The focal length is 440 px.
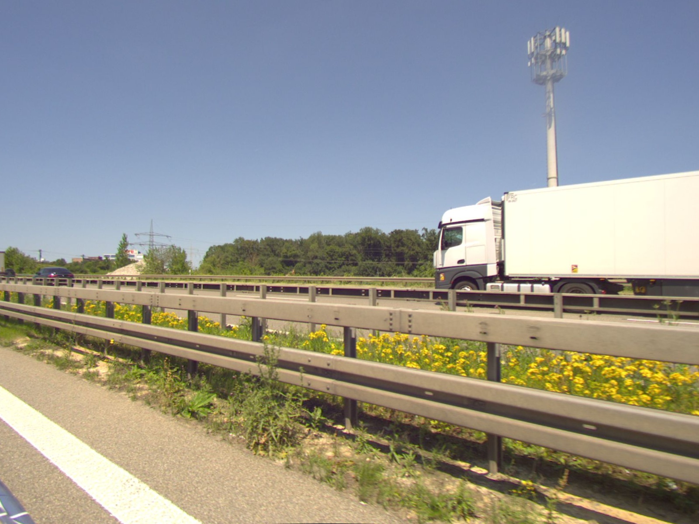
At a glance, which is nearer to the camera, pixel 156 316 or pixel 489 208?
pixel 156 316

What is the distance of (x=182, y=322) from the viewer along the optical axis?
982 cm

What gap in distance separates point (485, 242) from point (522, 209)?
1.69 meters

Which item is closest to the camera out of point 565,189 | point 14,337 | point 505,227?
point 14,337

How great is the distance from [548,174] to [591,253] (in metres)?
53.0

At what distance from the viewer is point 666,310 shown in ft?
15.2

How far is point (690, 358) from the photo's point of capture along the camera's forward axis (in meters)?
2.35

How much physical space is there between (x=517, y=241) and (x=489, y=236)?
0.93 metres

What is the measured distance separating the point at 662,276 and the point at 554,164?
54.2m

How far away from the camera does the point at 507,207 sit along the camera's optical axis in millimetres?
15480

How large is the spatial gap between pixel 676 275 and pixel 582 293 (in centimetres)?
983

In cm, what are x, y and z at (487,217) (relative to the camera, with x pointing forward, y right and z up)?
(1601, 498, 158)

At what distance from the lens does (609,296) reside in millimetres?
5000

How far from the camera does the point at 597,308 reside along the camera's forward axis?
500 cm

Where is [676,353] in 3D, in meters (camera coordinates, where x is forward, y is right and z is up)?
(2.37, 1.71, -0.47)

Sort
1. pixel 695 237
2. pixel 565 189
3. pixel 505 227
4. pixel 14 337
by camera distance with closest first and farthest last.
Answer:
pixel 14 337
pixel 695 237
pixel 565 189
pixel 505 227

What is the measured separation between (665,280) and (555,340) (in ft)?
40.4

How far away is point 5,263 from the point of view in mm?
58542

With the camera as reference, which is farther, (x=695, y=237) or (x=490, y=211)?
(x=490, y=211)

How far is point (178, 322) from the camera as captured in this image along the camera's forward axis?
1013cm

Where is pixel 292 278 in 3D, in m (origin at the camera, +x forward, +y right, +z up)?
(37.88, -5.01, -1.40)

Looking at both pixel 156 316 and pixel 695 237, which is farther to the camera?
pixel 695 237

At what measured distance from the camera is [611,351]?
255 centimetres
